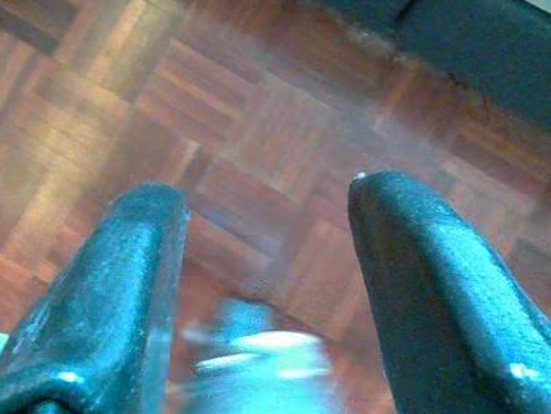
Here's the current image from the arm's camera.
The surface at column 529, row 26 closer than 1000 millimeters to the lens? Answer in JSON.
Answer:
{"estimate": true}
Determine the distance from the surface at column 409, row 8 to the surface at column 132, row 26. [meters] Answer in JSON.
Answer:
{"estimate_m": 0.353}
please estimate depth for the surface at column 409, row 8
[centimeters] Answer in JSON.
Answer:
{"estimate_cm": 57.7}
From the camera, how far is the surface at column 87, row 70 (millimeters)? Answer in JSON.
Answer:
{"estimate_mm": 656}
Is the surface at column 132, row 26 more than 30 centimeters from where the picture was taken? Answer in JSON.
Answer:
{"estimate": true}
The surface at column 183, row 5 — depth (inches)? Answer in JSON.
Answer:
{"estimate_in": 26.0}
